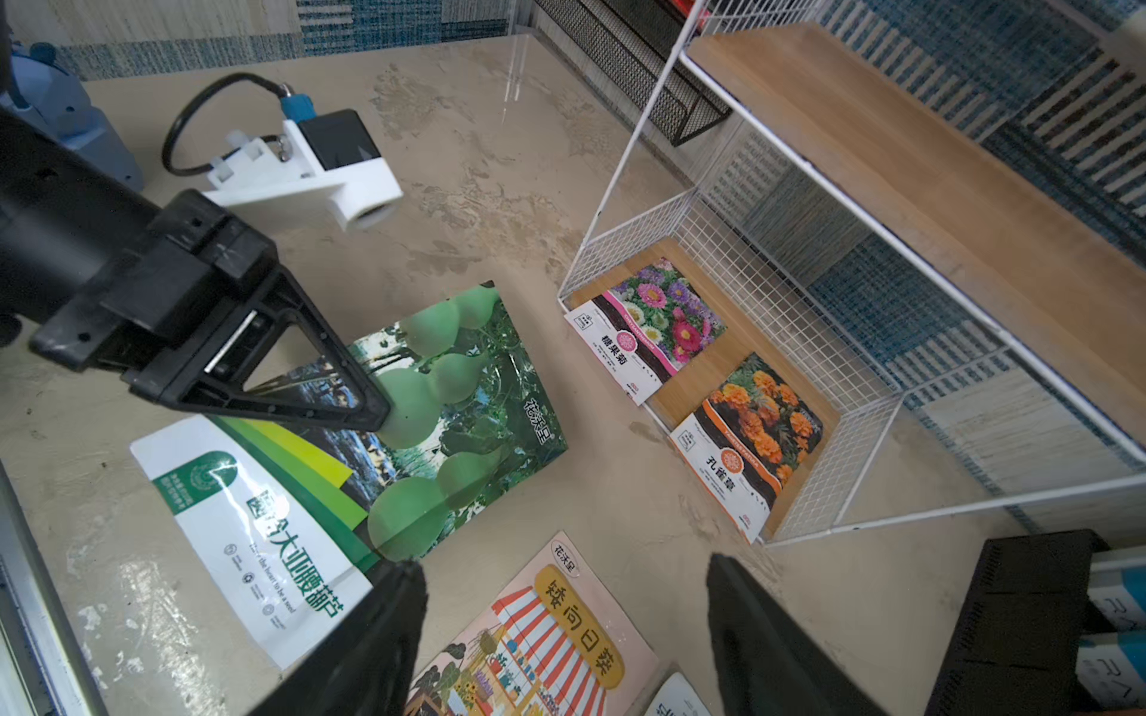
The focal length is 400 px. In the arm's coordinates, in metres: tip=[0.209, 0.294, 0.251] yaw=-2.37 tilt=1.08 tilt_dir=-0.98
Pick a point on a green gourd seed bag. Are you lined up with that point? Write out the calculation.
Green gourd seed bag: at (433, 397)
Where the gripper would land if lowered straight down: (462, 622)
Offset right in the image ≈ -0.043 m
Offset up in the image ≈ 0.093 m
Image right, in the arm's axes = (cos(yaw), sin(yaw)) = (cos(-2.37), sin(-2.37)) = (-0.717, -0.697)
Image up, in the arm's axes = (-sin(yaw), cos(yaw)) = (0.697, -0.717)
Move = offset right · image right + offset up · image up = -0.043 · (-0.717, -0.697) + 0.093 · (0.697, -0.717) = (0.096, -0.037) m
New position = tip + move = (0.209, 0.294) + (0.096, -0.037) = (0.305, 0.257) m
Length of the move = √(0.096² + (-0.037)²) = 0.103 m
Lined up (within 0.02 m)? 0.103 ≥ 0.02, so no
